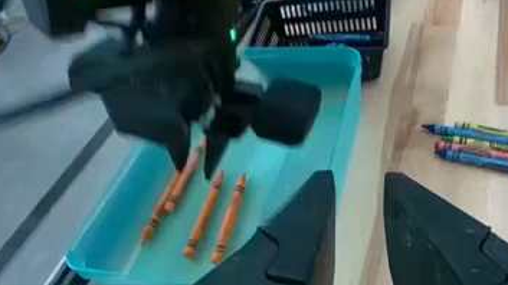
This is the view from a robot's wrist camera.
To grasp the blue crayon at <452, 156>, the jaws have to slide right.
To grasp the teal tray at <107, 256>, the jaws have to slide left.
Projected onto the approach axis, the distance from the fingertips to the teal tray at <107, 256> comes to 22.5 cm.
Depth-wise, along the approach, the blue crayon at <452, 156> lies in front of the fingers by 27.9 cm.
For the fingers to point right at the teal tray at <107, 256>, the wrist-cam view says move down.
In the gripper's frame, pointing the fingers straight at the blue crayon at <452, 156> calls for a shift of 10.8 cm to the right and 12.3 cm down.
